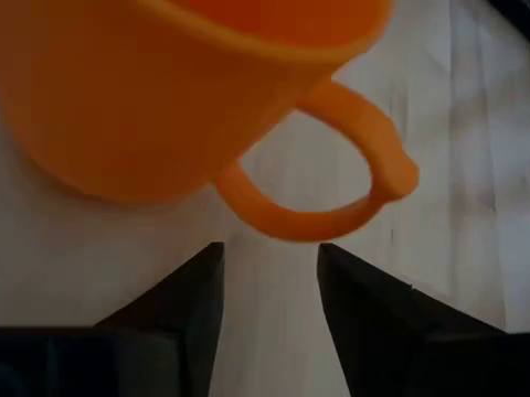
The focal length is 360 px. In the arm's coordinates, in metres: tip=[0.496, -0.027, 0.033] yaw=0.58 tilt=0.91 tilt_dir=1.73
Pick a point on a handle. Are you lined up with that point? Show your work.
Handle: pixel (332, 103)
Spot straight below the gripper: (229, 287)
Offset right in the image: about -0.013 m (measured in the arm's xy plane; from this camera angle, the point appears right of the landing spot)
Offset up in the image: about 0.024 m
Image right, in the arm's axes = (cos(yaw), sin(yaw)) = (cos(0.58), sin(0.58)) = (0.836, 0.548)
Image up, in the arm's axes = (-sin(yaw), cos(yaw)) = (-0.548, 0.836)
Move = offset right * image right + offset up * image up = -0.013 * (0.836, 0.548) + 0.024 * (-0.548, 0.836) = (-0.024, 0.013) m
New position = tip + move = (0.496, -0.027) + (-0.024, 0.013) = (0.472, -0.014) m
Distance to move = sqrt((-0.024)^2 + 0.013^2) = 0.027 m
Lined up (within 0.02 m)? 0.027 >= 0.02, so no
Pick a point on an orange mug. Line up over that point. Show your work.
Orange mug: pixel (146, 86)
Spot straight below the gripper: (229, 287)
Offset right in the image: about -0.053 m
Offset up in the image: about 0.013 m
Image right, in the arm's axes = (cos(yaw), sin(yaw)) = (cos(0.58), sin(0.58)) = (0.836, 0.548)
Image up, in the arm's axes = (-sin(yaw), cos(yaw)) = (-0.548, 0.836)
Move = offset right * image right + offset up * image up = -0.053 * (0.836, 0.548) + 0.013 * (-0.548, 0.836) = (-0.051, -0.018) m
New position = tip + move = (0.496, -0.027) + (-0.051, -0.018) = (0.445, -0.045) m
Distance to move = sqrt((-0.051)^2 + (-0.018)^2) = 0.054 m
Lined up before the move (within 0.02 m)? 0.054 >= 0.02, so no
